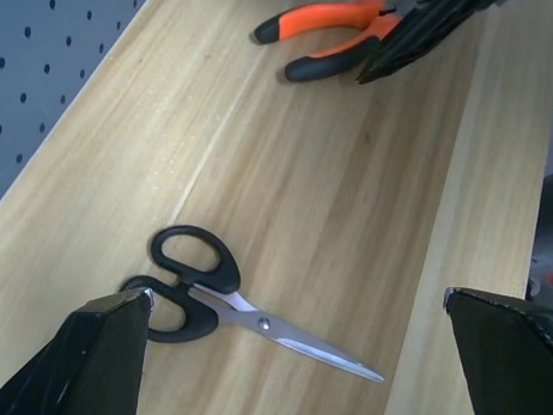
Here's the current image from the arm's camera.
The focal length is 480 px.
Does the handle at x=223, y=279 fit in 2.8 in of space side to side? Answer yes or no.
yes
Give the depth of the pliers at x=372, y=13 relative to the camera. Report lengths in inches. Leave out the unit.
12.7
What would the handle at x=223, y=279 measure tip to tip (inches)? Leave out the unit.
2.1
